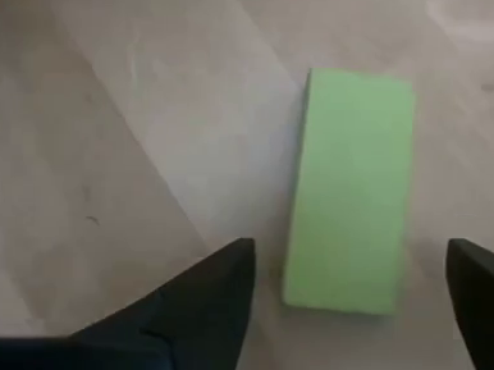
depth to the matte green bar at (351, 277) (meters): 0.10
